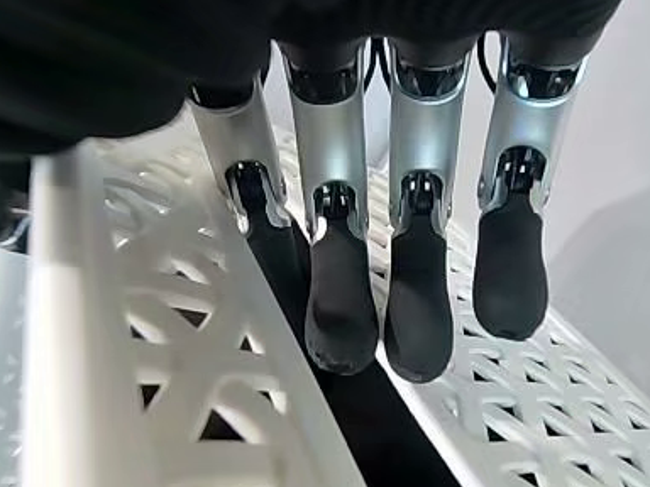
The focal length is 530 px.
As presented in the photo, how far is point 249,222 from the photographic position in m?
0.121

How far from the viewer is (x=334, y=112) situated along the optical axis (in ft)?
0.360

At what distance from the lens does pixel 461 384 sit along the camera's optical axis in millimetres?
121

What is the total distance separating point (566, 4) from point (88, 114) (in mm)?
57

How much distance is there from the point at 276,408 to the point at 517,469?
54 mm

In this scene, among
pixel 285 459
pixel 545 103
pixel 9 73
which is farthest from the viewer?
pixel 545 103

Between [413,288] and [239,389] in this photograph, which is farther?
[413,288]

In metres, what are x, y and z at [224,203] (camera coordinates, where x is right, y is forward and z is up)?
(-0.021, 0.119, 0.008)

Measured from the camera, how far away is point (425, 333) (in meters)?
0.106

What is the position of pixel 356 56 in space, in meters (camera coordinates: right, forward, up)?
(0.006, 0.103, 0.033)

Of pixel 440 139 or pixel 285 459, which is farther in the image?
pixel 440 139

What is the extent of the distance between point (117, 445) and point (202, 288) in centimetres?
2.8

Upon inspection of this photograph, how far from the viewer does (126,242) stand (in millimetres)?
92

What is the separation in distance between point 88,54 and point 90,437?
4.5cm

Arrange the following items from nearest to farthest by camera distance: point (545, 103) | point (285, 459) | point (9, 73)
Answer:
1. point (9, 73)
2. point (285, 459)
3. point (545, 103)

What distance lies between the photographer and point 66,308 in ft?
0.211

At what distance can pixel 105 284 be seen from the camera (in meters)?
0.070

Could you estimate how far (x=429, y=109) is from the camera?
0.111m

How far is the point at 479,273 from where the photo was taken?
0.113 metres

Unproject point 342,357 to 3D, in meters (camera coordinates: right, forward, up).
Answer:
(0.003, 0.098, -0.021)

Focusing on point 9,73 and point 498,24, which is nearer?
point 9,73

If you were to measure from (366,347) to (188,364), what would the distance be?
3.8 cm

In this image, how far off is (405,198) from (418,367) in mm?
38
